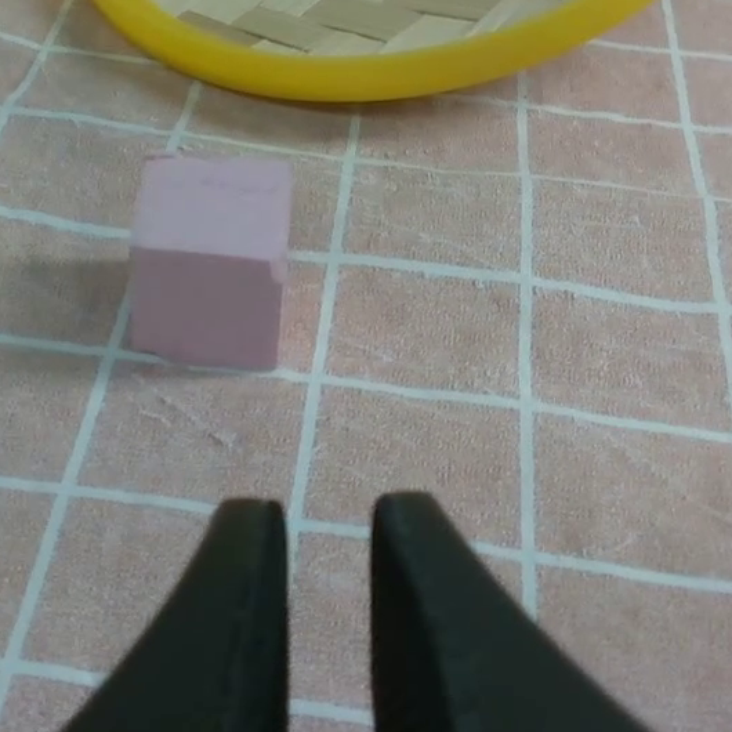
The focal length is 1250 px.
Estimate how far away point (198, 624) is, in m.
0.090
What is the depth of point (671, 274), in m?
0.315
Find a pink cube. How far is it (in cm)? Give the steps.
Location: (214, 203)
Endpoints: (202, 365), (216, 158)
Span in pixels = √((216 - 202)² + (365 - 158)²) = 207 px
Real span ≈ 4.7 cm
Distance from the camera = focal length · real span / span in pixels = 1250 · 4.7 / 207 = 28.4 cm
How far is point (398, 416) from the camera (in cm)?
27.7
